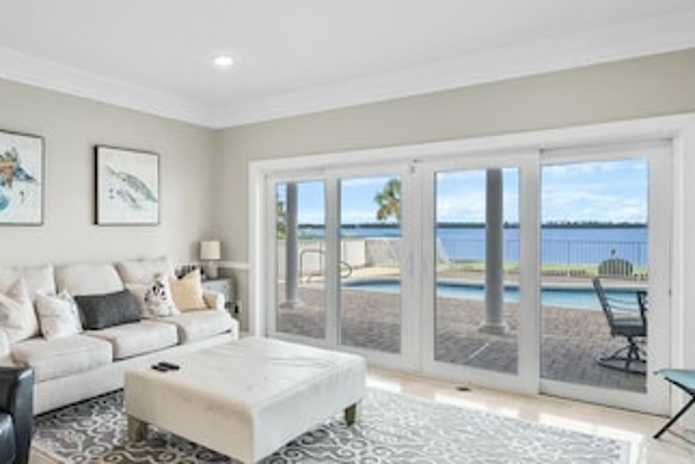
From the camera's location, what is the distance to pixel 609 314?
4.07m

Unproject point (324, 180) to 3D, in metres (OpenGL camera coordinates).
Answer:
(-0.31, 0.53, -5.08)

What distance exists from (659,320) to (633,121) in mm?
1404

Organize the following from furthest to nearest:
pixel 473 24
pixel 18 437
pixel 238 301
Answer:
pixel 238 301 → pixel 473 24 → pixel 18 437

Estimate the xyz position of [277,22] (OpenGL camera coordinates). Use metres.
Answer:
(-0.53, 1.46, -3.37)

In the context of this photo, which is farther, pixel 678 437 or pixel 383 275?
pixel 383 275

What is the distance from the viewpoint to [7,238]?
11.8 ft

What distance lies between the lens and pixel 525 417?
11.9 feet

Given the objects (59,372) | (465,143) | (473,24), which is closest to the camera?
(59,372)

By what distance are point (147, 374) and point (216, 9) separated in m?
2.36

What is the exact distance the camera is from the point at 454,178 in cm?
446

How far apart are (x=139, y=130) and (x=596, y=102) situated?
402cm

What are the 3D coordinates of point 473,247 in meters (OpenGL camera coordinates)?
(0.99, -0.13, -4.37)

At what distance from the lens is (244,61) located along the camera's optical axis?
4107 millimetres

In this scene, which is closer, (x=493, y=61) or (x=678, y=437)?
(x=678, y=437)

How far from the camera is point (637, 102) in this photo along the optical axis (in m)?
3.80

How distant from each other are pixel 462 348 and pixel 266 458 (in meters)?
2.37

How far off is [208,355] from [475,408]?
6.48ft

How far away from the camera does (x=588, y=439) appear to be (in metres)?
3.33

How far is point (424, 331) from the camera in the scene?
4.54 meters

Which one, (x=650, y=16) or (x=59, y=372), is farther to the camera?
(x=650, y=16)

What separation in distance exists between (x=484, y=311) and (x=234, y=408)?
2642 mm

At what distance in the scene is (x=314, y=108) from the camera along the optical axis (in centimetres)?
500
